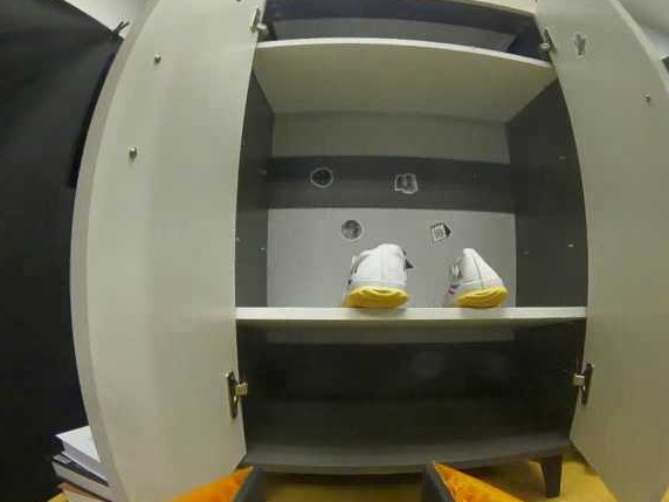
please estimate depth for the spot at (434, 411)
Options: 0.290 metres | 0.636 metres | 0.133 metres | 1.393 metres
0.636 metres

Work out how far the spot at (173, 345) is from the spot at (442, 188).
Options: 0.292 metres | 0.636 metres
0.636 metres

If you measured from the camera, would the spot at (442, 86) or the spot at (552, 472) be closer?
Options: the spot at (552, 472) | the spot at (442, 86)
the spot at (552, 472)

Could you estimate how far the spot at (442, 188) is from the camera?
Options: 0.767 metres | 0.502 metres
0.767 metres

I need the actual distance from the spot at (434, 411) to the spot at (552, 472), not the on-screen one.
Options: 0.444 metres | 0.726 metres | 0.271 metres | 0.166 metres
0.271 metres

What is the depth value of the spot at (156, 239)?
Options: 0.166 metres | 0.316 metres | 0.601 metres | 1.146 metres
0.316 metres

